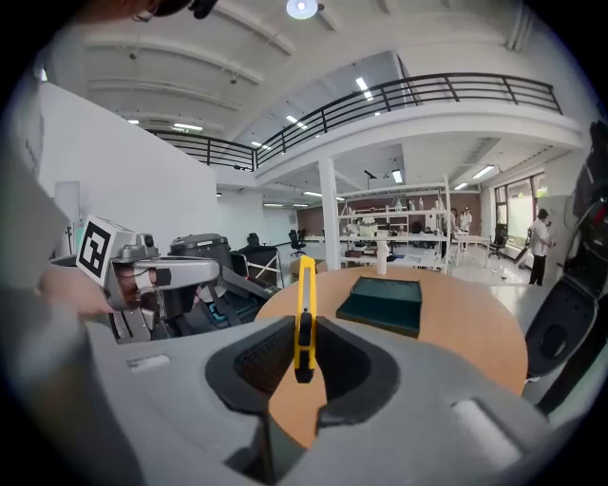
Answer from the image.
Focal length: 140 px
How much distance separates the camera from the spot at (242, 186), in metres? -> I'd say 3.812m.
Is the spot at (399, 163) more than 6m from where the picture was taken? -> Nope
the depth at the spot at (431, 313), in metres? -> The camera is 0.368m from the spot at (431, 313).
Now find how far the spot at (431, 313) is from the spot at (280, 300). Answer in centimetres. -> 59.8cm or so.
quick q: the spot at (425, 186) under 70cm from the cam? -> Nope
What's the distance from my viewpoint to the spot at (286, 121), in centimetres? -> The depth is 501.1cm.
